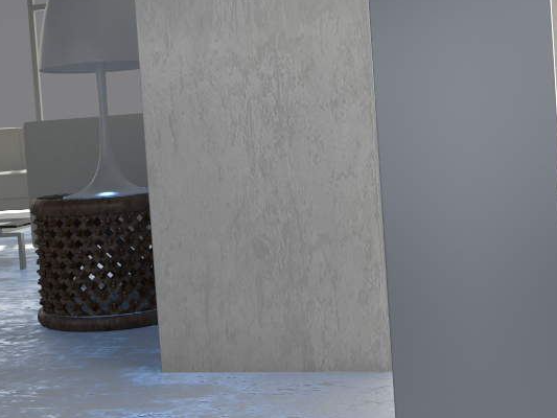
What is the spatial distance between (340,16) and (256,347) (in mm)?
694

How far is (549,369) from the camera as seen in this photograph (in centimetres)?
55

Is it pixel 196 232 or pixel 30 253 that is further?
pixel 30 253

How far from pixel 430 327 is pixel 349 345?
4.42ft

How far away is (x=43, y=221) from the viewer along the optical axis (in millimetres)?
2509

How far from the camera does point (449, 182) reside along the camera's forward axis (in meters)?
0.55

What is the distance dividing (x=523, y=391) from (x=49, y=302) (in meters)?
2.12

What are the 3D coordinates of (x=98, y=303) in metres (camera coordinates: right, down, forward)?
(-0.48, 0.25, 2.44)

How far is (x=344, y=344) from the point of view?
189 centimetres

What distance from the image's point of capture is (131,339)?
91.5 inches

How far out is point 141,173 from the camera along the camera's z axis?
3.09 m

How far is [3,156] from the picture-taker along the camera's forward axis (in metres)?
6.00

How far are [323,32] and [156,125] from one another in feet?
1.30

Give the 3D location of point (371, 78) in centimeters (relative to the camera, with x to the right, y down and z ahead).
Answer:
(18, -26, 183)

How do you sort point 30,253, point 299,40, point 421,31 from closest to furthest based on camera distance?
point 421,31 → point 299,40 → point 30,253

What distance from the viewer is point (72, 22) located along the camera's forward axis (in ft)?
8.01

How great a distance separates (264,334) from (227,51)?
59 cm

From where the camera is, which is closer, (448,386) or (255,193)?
(448,386)

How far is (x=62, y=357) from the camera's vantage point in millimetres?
2162

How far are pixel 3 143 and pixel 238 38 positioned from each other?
176 inches

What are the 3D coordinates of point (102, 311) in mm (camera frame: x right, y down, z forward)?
(-465, 272, 2443)

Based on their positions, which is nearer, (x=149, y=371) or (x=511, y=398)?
(x=511, y=398)

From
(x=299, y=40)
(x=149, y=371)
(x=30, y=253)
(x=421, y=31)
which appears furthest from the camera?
(x=30, y=253)
